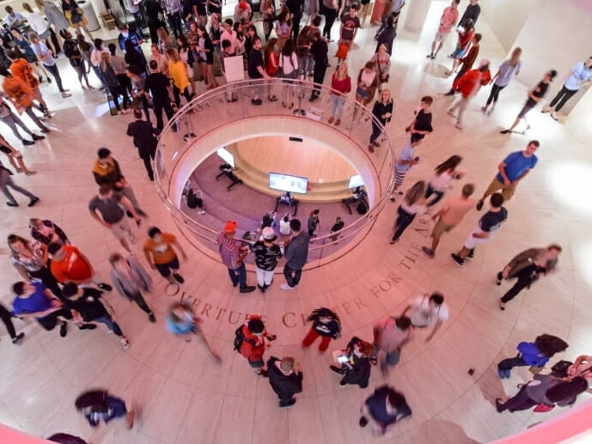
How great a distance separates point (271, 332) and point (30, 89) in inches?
297

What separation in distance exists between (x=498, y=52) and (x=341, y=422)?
39.1 ft

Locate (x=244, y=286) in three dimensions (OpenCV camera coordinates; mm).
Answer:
(-913, 1136, 6649)

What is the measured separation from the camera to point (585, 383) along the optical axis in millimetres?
4658

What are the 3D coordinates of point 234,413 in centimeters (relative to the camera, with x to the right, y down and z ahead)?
(-88, 274, 534)

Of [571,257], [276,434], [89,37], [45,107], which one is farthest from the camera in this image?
[89,37]

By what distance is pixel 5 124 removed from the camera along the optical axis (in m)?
9.20

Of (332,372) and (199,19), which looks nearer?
(332,372)

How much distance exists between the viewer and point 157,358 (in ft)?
19.0

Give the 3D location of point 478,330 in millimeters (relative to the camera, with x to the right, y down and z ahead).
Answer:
(2961, 1784, 6357)

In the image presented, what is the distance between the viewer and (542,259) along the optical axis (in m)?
5.71

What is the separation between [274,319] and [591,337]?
16.7 feet

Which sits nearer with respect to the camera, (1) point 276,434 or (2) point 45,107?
(1) point 276,434

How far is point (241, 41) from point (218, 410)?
7839mm

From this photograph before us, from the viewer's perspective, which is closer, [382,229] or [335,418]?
[335,418]

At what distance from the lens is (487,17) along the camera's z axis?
44.6ft

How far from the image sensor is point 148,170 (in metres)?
8.16

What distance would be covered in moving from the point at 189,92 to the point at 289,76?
8.49ft

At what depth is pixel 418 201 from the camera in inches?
263

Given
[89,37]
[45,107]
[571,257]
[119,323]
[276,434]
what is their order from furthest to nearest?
1. [89,37]
2. [45,107]
3. [571,257]
4. [119,323]
5. [276,434]

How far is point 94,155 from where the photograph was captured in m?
8.65

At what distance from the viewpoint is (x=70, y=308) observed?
5.44 meters

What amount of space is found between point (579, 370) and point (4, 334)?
8.11 metres
